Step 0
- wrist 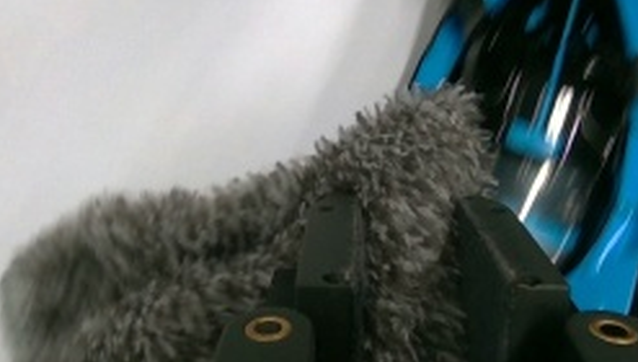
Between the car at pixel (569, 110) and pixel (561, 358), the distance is 79mm.
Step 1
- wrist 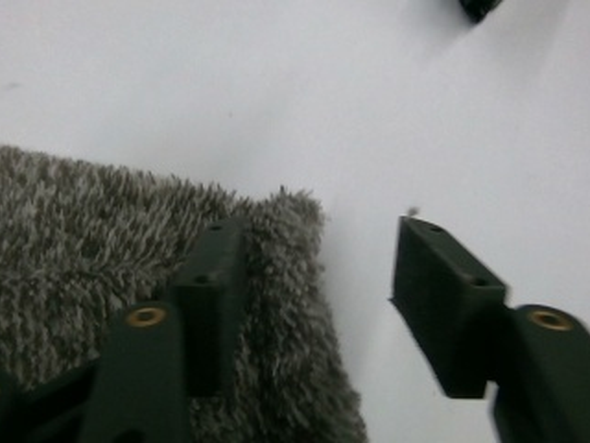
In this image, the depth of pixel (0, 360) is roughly 91mm.
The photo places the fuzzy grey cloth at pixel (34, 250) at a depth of 111mm.
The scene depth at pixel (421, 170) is 173mm.
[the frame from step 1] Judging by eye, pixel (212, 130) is 158mm from the camera.
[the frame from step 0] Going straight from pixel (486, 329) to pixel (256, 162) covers 93mm.
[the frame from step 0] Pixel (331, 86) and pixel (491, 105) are 59mm apart.
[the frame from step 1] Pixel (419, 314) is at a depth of 90mm.
